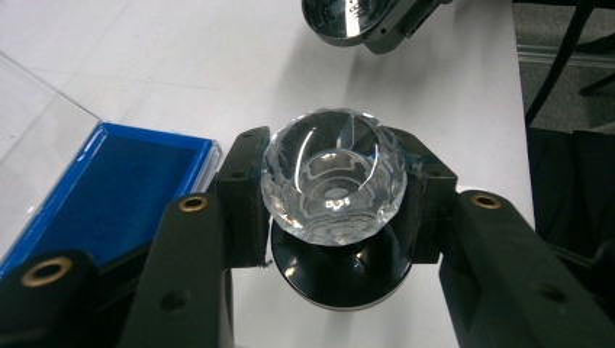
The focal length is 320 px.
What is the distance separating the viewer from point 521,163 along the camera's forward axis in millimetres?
187

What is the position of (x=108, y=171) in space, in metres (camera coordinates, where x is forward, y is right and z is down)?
(0.193, -0.123, -0.002)

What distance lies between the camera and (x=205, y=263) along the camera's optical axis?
60 millimetres

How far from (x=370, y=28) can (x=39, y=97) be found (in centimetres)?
26.5

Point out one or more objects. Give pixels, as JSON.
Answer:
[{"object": "clear faceted knob", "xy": [334, 177]}]

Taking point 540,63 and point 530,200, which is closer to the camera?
point 530,200

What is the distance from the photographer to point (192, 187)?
7.24 inches

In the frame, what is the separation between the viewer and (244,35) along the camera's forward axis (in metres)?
0.266

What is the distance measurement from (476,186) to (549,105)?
1.090 meters

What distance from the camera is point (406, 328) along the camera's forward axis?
0.150 metres

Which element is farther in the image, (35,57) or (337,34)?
(35,57)

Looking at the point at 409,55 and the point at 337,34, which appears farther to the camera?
the point at 409,55

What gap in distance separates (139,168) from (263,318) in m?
0.116

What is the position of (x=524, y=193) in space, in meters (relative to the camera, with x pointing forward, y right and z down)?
(0.177, 0.123, 0.011)

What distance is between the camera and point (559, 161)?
0.270m

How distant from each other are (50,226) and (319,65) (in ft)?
0.663

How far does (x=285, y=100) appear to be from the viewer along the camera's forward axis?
226 millimetres

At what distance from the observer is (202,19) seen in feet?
0.926
